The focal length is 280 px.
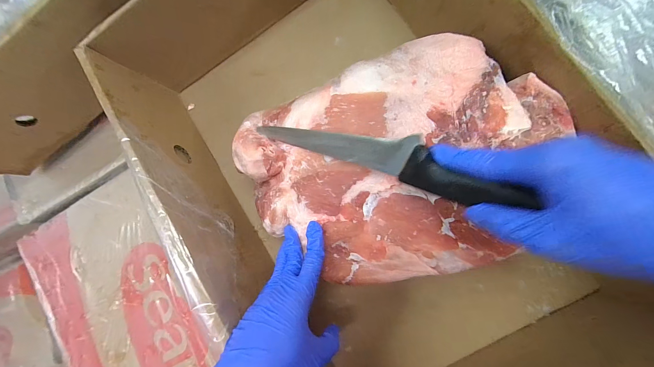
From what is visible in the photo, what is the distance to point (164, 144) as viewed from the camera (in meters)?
0.345

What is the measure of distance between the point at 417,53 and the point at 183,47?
0.338 m

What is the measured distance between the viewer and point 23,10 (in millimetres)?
322

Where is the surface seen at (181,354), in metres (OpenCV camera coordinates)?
(-0.246, 0.289, 0.470)

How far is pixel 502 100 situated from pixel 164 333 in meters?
0.593

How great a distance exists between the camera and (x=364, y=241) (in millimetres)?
295

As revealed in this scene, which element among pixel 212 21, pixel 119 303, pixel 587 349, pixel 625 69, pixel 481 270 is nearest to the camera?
pixel 625 69

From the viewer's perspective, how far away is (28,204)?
1.705 feet

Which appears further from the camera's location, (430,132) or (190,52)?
(190,52)

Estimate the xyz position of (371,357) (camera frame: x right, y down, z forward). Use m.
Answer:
(0.064, 0.253, 0.403)

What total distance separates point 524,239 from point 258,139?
0.278 meters

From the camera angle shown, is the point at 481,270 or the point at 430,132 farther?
the point at 481,270

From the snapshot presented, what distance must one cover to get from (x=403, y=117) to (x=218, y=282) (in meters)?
0.256

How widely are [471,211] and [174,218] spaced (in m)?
0.279

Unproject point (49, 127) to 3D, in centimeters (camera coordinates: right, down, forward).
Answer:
(-45.3, -9.1, 45.4)

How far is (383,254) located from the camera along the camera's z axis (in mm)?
291

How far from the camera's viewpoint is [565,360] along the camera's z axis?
28.8cm

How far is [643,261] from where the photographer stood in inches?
5.46

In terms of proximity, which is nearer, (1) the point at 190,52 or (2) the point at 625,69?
(2) the point at 625,69

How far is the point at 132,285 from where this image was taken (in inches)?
19.32

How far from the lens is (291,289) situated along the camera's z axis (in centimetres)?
26.8

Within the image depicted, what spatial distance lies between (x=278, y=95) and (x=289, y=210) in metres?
0.243

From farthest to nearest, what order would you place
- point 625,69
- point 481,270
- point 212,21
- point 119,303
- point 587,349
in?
point 119,303 > point 212,21 > point 481,270 > point 587,349 > point 625,69
